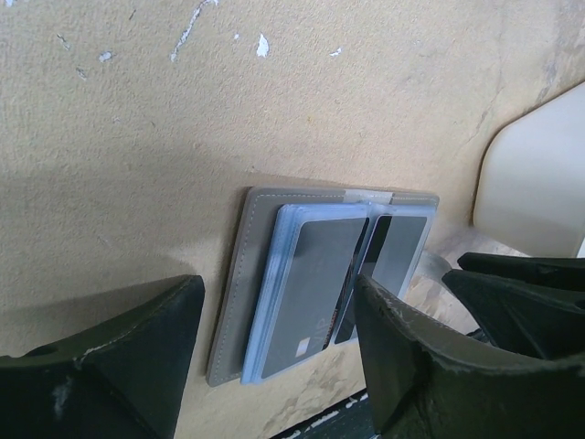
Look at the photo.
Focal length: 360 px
**Question:** Estimate how far from the lens the point at 220,348 is.
**Answer:** Looks like 169 millimetres.

**Question:** Estimate how far from the lens the point at 418,208 is.
**Answer:** Looks like 222 millimetres.

**Question:** Estimate how far from the lens the point at 291,331 is.
**Answer:** Looks like 181 millimetres.

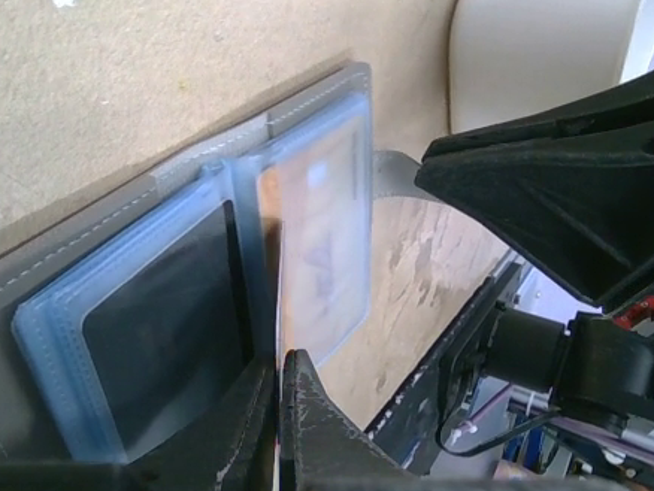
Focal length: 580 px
**Question:** Estimate how far from the lens the point at 247,260 is.
**Answer:** Looks like 160 millimetres.

**Question:** Estimate how far from the lens the point at 241,285 is.
**Answer:** Looks like 160 millimetres.

**Question:** Estimate how far from the lens the point at 626,405 is.
**Answer:** Looks like 418 millimetres.

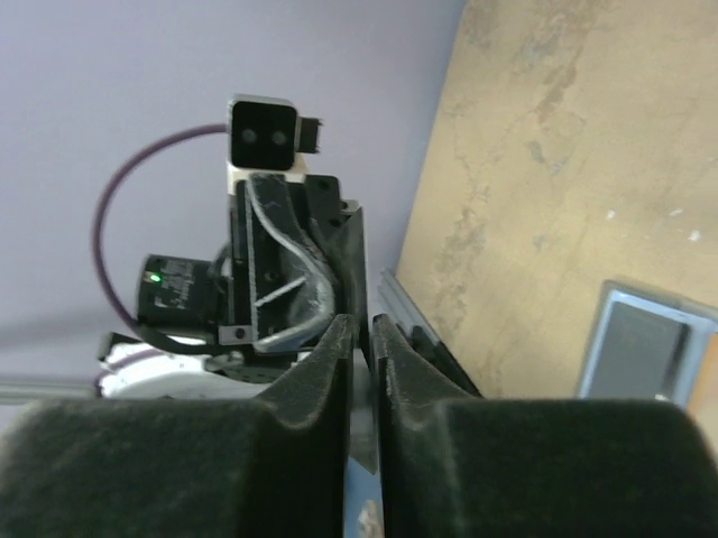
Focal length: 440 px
**Question:** Estimate how far from the lens the point at 201,141 is.
**Answer:** Looks like 662 millimetres.

**Question:** Estimate how far from the lens the point at 523,221 is.
**Answer:** Looks like 448 millimetres.

**Question:** Estimate how far from the lens the point at 469,163 is.
**Answer:** Looks like 572 millimetres.

